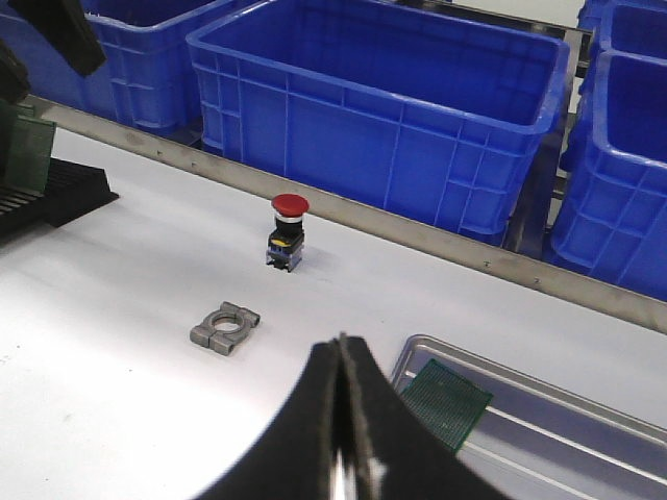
**Measured side to side, is the grey bracket larger than 20 mm? Write 1 for yes and 0 for no.**
1

**How far apart are the grey bracket seen at (204, 333) and the silver tray seen at (543, 443) in real space, point to point? Report lengths in mm. Tell me briefly.**
Straight line: 286 mm.

**Give me the depth of the grey bracket. Report lengths in mm. Tell me briefly.**
436 mm from the camera.

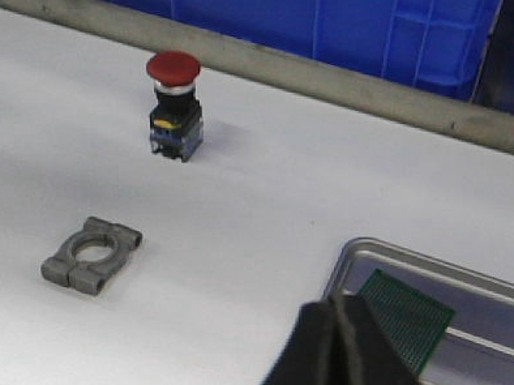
**Give me the depth of the grey bracket seen at (88, 277). Report lengths in mm. Tell me briefly.**
393 mm from the camera.

